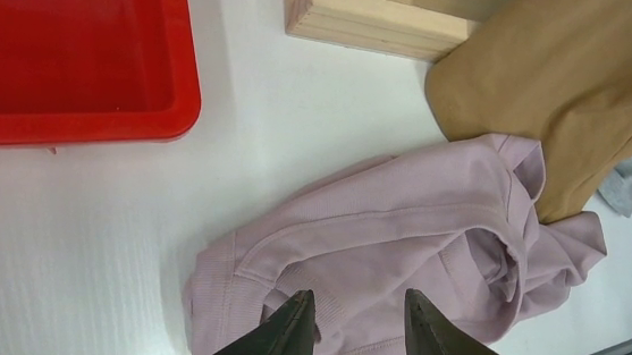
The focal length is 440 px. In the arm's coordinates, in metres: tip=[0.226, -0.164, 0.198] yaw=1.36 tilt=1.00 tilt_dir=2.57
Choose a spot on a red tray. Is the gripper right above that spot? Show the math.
Red tray: at (91, 60)
Spot straight below the gripper: (251, 281)
Error right in the image ≈ -0.090 m
Error up in the image ≈ 0.136 m
Image right, in the arm's axes = (cos(yaw), sin(yaw)) = (cos(1.36), sin(1.36)) = (0.209, 0.978)
Image up, in the arm's axes = (-sin(yaw), cos(yaw)) = (-0.978, 0.209)
Move = error right × image right + error up × image up = -0.090 × (0.209, 0.978) + 0.136 × (-0.978, 0.209) = (-0.152, -0.060) m
Target = tip + move = (0.226, -0.164) + (-0.152, -0.060) = (0.074, -0.224) m
Length of the move = √((-0.152)² + (-0.060)²) = 0.163 m
Lined up (within 0.02 m)? 0.163 ≥ 0.02, so no
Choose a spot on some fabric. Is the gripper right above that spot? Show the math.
Fabric: at (438, 221)
Spot straight below the gripper: (251, 281)
Error right in the image ≈ 0.149 m
Error up in the image ≈ 0.043 m
Image right, in the arm's axes = (cos(yaw), sin(yaw)) = (cos(1.36), sin(1.36)) = (0.209, 0.978)
Image up, in the arm's axes = (-sin(yaw), cos(yaw)) = (-0.978, 0.209)
Move = error right × image right + error up × image up = 0.149 × (0.209, 0.978) + 0.043 × (-0.978, 0.209) = (-0.011, 0.155) m
Target = tip + move = (0.226, -0.164) + (-0.011, 0.155) = (0.215, -0.009) m
Length of the move = √((-0.011)² + 0.155²) = 0.155 m
Lined up (within 0.02 m)? 0.155 ≥ 0.02, so no
